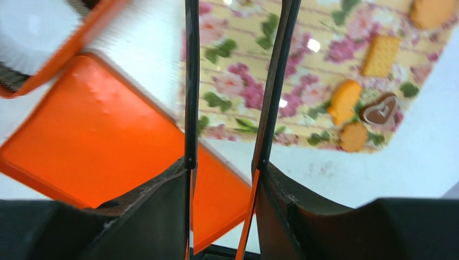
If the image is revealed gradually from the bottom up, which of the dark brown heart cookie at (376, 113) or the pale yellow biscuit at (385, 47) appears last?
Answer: The pale yellow biscuit
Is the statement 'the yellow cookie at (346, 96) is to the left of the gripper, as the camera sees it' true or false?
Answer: False
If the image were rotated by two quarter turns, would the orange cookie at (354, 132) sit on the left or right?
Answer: Left
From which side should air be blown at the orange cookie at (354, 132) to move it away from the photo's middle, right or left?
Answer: Left
